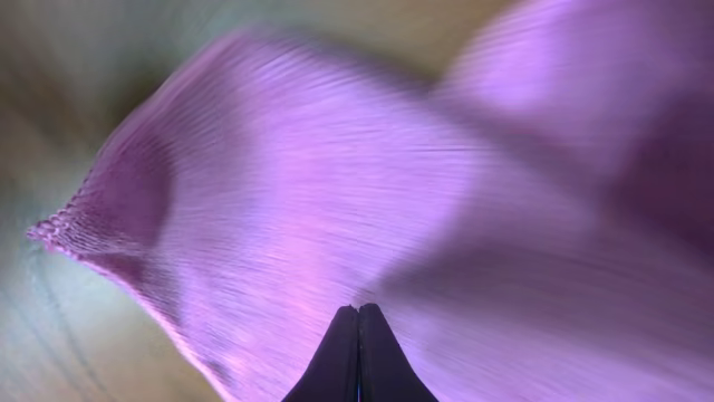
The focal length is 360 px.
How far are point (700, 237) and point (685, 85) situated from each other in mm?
44

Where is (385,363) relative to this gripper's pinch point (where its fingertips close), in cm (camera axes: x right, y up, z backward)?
(0.6, 0.6, 3.2)

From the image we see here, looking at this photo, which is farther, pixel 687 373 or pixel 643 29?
pixel 687 373

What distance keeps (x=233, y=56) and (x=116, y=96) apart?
0.142 ft

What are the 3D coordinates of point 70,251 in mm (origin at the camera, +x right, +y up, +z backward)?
(-108, -20, -136)

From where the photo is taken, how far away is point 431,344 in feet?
0.424

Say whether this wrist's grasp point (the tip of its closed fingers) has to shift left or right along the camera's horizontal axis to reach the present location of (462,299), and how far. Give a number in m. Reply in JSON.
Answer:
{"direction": "right", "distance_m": 0.037}

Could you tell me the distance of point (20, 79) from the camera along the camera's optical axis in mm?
118

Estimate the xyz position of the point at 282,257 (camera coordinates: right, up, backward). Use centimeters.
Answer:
(-2.4, -2.0, -12.4)

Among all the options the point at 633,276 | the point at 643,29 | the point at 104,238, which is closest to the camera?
the point at 643,29

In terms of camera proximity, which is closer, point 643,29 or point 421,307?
point 643,29

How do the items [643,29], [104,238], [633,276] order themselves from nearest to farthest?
1. [643,29]
2. [633,276]
3. [104,238]

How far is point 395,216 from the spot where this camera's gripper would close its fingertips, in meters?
0.038

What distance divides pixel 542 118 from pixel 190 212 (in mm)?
113

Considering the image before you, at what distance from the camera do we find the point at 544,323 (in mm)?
120

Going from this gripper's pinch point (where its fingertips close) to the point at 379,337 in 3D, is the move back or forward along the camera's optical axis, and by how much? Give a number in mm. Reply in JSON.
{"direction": "back", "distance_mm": 22}

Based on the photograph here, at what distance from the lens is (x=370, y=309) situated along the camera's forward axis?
8.7 cm

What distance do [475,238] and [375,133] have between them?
45 millimetres

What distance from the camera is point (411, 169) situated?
10.9 cm

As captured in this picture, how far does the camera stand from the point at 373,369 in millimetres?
61

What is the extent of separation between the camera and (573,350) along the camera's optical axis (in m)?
0.121

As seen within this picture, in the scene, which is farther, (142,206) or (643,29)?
(142,206)

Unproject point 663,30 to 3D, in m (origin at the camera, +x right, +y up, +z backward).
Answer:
(0.076, 0.041, -0.088)

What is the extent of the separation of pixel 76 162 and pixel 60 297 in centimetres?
6.5

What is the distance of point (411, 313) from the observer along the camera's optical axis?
126 mm

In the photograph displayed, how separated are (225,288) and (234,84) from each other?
71 mm

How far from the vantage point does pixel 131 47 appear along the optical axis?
11.0 cm
